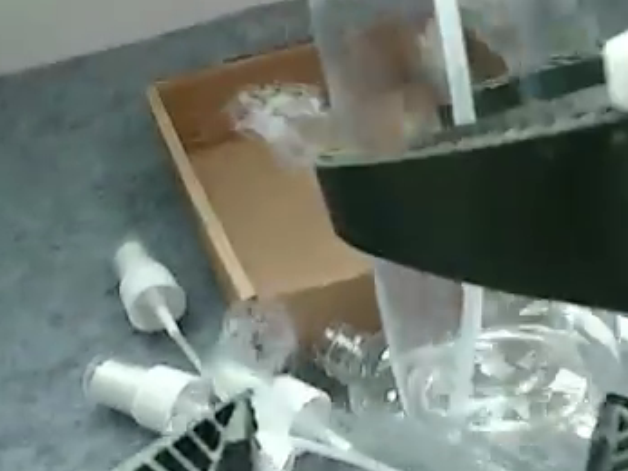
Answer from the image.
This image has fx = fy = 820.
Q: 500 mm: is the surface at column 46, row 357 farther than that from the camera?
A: No.
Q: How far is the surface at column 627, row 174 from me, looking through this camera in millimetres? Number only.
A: 86
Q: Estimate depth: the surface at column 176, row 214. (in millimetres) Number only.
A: 366
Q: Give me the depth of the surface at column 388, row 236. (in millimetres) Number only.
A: 114
